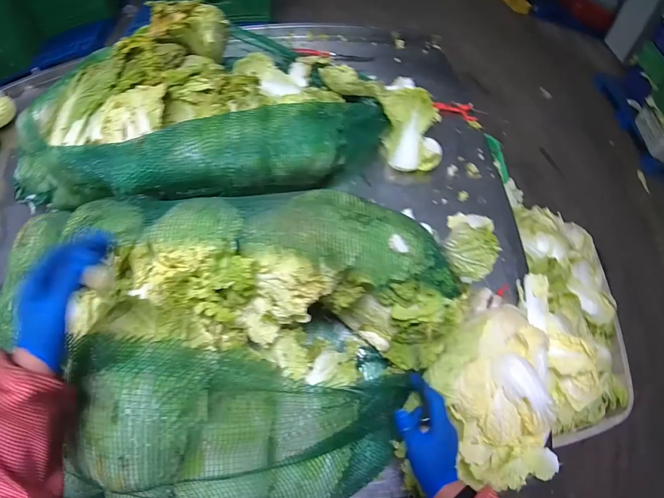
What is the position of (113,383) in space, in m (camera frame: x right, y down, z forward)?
(-0.210, 0.128, 0.300)

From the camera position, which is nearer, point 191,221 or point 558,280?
point 191,221

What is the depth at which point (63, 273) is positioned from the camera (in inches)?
9.79

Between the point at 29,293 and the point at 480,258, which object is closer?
the point at 29,293

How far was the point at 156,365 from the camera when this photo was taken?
33.3cm

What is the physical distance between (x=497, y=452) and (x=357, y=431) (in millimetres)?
240

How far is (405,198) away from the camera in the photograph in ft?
2.287

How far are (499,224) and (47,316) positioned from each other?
0.730 m

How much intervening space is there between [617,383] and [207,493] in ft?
3.208

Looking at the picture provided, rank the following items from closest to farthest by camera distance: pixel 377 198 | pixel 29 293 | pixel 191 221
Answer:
pixel 29 293
pixel 191 221
pixel 377 198

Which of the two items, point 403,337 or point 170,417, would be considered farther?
point 403,337

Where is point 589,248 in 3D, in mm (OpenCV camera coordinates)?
(751, -26, 900)

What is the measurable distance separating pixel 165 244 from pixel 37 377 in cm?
23.6

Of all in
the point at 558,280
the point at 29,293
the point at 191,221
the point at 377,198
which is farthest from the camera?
the point at 558,280

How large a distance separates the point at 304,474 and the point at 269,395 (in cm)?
12.0

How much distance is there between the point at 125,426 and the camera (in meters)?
0.292

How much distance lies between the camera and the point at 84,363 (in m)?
0.298

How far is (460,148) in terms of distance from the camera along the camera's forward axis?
753 millimetres

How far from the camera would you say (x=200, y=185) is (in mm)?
563

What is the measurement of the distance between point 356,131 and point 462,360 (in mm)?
449

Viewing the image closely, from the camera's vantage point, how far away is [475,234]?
470 millimetres

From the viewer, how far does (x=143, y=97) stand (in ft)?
1.747

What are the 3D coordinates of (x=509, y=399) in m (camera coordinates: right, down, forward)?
(0.259, 0.201, 0.458)
